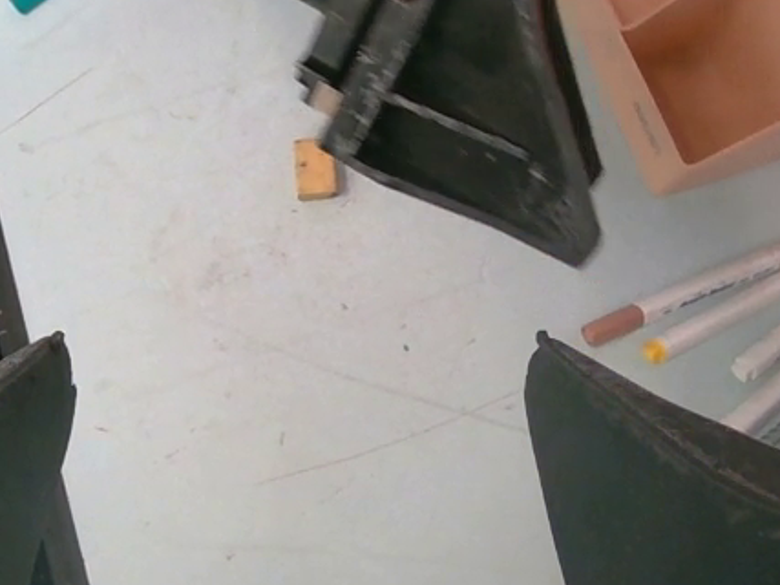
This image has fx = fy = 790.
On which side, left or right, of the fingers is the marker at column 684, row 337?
right

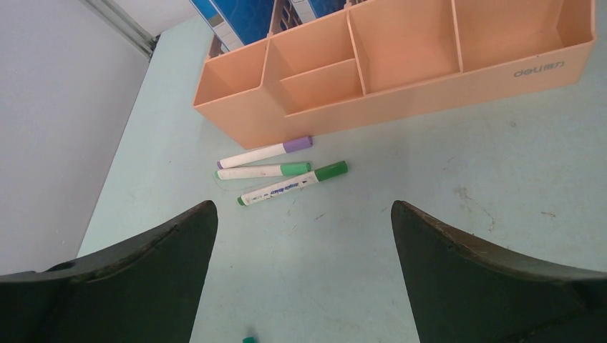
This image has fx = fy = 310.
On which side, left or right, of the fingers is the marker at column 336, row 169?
right

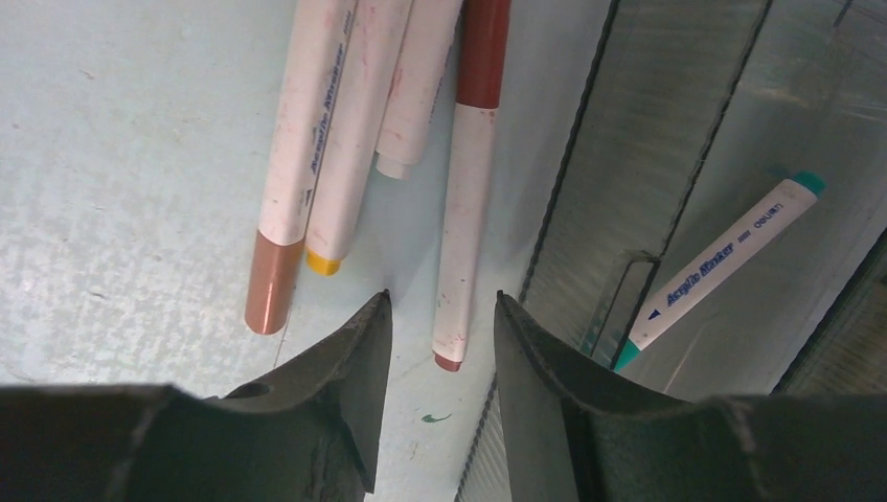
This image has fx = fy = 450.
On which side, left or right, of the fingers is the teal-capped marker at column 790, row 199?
right

